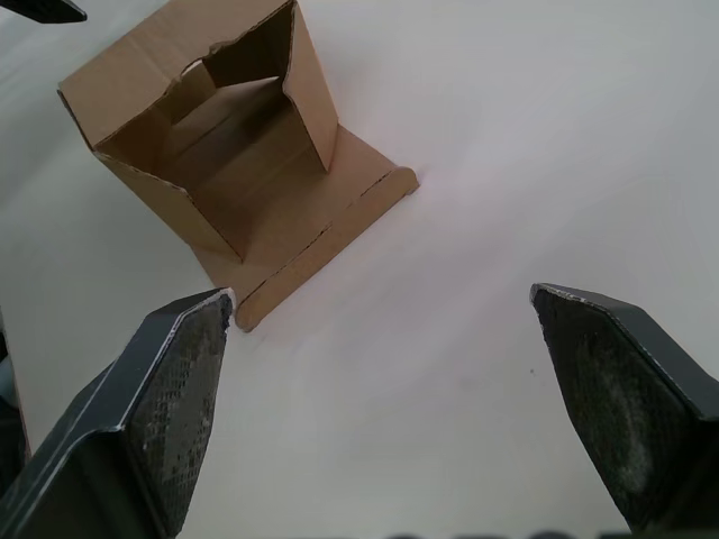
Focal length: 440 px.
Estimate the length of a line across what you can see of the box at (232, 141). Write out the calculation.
Actual size: about 9.4 cm
Edge pixels: (152, 209), (320, 67)
Size in the image = sqrt((320 - 152)^2 + (209 - 67)^2) = 220 px
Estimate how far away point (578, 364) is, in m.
0.082
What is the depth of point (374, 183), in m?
0.190
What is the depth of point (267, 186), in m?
0.216
